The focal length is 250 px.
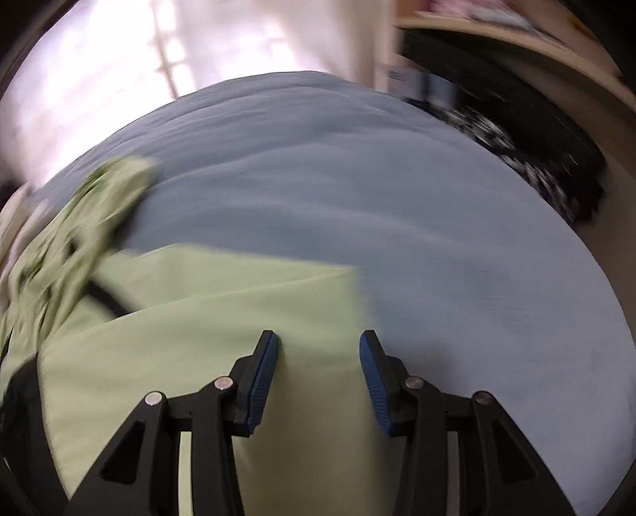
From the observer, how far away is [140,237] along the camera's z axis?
0.18 metres

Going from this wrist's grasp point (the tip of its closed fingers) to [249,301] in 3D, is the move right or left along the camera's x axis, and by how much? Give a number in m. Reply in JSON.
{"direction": "left", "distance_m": 0.040}

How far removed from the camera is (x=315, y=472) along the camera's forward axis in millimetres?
82

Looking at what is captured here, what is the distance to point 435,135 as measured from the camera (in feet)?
0.87

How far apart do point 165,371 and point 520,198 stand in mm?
333

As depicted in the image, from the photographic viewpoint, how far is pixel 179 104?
550 mm

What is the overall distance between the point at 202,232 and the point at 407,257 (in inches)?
5.91

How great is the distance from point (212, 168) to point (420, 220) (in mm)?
221

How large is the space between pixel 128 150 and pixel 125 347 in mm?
473

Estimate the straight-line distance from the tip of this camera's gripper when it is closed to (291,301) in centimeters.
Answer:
2.6

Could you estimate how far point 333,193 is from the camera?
189mm

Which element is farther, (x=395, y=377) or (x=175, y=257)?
(x=175, y=257)

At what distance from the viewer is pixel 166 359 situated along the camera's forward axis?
4.30 inches

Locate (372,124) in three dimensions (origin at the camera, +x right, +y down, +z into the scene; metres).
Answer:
(0.074, -0.205, 0.285)

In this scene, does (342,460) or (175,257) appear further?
(175,257)

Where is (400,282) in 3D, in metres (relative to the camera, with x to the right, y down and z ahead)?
(0.047, 0.006, 0.136)

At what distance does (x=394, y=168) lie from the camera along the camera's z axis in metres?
0.21

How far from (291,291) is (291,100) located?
415 mm

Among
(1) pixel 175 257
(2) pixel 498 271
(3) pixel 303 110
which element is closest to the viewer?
(2) pixel 498 271

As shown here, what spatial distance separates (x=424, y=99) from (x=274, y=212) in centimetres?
78.8

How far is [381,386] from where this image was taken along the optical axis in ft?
0.25

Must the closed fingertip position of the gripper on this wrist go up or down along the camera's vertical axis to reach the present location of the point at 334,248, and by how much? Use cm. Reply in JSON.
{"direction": "up", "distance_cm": 5.1}

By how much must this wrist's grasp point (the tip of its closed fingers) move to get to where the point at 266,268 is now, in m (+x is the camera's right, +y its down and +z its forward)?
(-0.033, -0.039, 0.017)

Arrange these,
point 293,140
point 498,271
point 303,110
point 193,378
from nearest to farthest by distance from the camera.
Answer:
point 193,378 → point 498,271 → point 293,140 → point 303,110

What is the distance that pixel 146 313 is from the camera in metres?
0.12

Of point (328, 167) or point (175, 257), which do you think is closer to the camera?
point (175, 257)

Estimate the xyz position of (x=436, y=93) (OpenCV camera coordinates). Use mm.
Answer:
(372, -568, 546)
